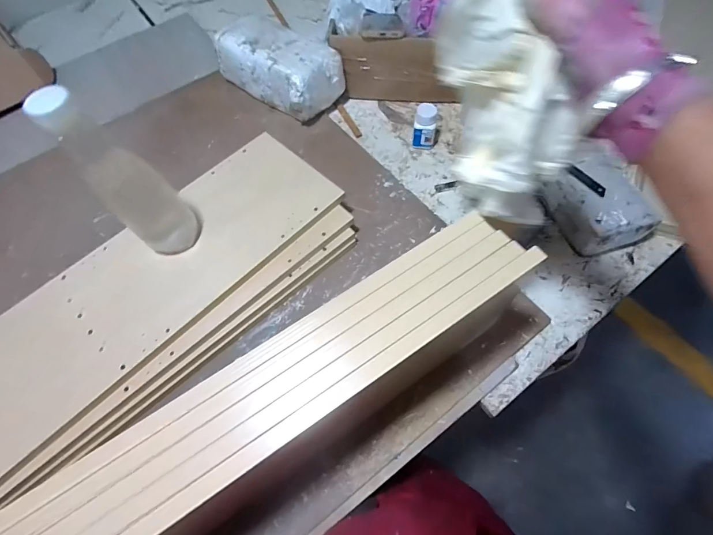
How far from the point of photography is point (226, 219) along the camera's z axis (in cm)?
56.6

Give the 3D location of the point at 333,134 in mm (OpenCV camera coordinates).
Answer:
(-46, -265, 703)

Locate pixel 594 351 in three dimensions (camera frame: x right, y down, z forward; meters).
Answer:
(0.840, 0.296, 1.249)

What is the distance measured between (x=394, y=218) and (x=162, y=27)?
0.822 m

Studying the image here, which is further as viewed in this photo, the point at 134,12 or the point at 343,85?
the point at 134,12

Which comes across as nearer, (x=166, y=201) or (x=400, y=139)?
(x=166, y=201)

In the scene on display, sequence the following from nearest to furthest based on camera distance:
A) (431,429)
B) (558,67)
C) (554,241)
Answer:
(558,67) < (431,429) < (554,241)

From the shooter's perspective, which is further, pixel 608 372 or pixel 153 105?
pixel 608 372

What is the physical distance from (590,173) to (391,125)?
0.366 meters

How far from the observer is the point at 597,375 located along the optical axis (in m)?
1.252

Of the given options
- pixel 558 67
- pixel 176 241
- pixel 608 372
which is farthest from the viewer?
pixel 608 372

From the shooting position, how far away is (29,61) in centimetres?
74.8

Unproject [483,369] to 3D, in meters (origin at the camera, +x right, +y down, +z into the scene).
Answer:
(0.167, 0.135, 0.468)

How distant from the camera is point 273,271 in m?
0.502

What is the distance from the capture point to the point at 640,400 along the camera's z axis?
117.2cm

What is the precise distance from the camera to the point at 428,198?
626mm

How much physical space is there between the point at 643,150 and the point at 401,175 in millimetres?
450

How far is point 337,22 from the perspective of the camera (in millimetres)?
684

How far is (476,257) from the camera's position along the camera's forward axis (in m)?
0.321

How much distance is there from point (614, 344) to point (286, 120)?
4.273ft

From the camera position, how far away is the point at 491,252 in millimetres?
322

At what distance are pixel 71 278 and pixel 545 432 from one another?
1387 millimetres

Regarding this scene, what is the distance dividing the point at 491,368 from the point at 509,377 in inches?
1.10
